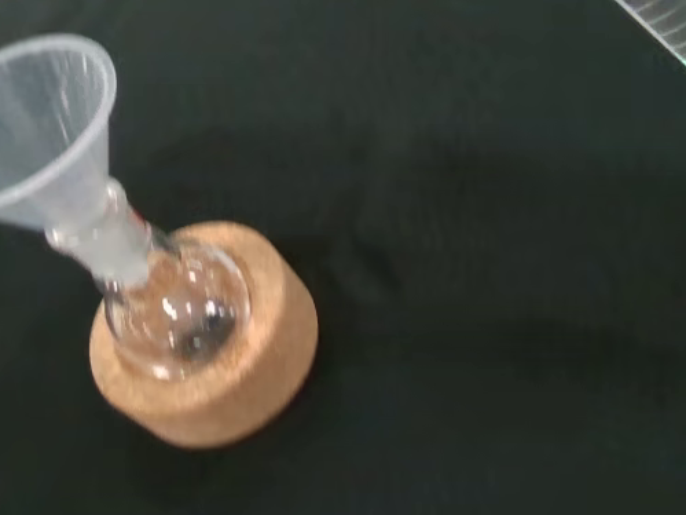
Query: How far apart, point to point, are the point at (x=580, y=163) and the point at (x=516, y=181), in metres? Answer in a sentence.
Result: The point at (x=580, y=163) and the point at (x=516, y=181) are 0.023 metres apart.
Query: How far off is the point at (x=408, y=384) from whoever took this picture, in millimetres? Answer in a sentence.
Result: The distance from the camera to the point at (x=408, y=384) is 284 millimetres.
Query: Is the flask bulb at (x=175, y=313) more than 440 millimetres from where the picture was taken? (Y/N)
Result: N
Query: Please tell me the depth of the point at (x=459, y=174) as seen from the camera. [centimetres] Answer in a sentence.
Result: From where the picture was taken, the point at (x=459, y=174) is about 32.7 centimetres away.
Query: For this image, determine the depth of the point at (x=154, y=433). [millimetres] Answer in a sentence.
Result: In this image, the depth of the point at (x=154, y=433) is roughly 311 millimetres.
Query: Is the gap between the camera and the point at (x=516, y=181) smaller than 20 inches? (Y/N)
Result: Y
